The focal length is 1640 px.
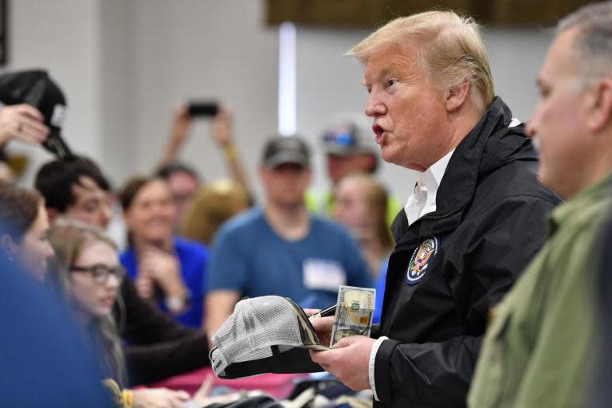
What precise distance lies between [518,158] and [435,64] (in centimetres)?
29

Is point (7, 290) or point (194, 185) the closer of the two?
point (7, 290)

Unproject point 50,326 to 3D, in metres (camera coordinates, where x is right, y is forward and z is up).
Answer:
(-0.28, 1.80, -0.13)

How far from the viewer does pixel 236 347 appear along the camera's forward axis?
135 inches

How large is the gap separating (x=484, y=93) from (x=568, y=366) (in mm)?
1684

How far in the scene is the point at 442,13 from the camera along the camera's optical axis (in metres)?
3.57

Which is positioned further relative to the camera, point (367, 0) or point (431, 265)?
point (367, 0)

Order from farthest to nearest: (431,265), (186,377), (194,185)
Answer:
(194,185) > (186,377) > (431,265)

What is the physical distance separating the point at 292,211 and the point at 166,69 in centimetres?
547

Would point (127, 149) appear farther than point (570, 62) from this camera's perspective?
Yes

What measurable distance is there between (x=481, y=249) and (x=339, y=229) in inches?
175

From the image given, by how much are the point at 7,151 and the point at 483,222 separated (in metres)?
8.35

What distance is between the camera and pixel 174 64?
42.0 ft

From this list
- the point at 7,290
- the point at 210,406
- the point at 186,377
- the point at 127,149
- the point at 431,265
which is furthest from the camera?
the point at 127,149

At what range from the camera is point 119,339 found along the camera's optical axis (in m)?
5.13

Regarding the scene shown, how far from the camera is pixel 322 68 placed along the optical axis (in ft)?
41.0

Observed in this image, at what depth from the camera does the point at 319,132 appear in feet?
41.1

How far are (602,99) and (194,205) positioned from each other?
6951 mm

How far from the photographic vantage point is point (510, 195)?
125 inches

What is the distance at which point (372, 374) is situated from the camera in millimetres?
3185

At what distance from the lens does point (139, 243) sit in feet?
25.3

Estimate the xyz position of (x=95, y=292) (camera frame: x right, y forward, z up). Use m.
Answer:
(-0.64, 4.98, -0.27)

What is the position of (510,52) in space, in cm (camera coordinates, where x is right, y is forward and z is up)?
(152, 1227, 113)
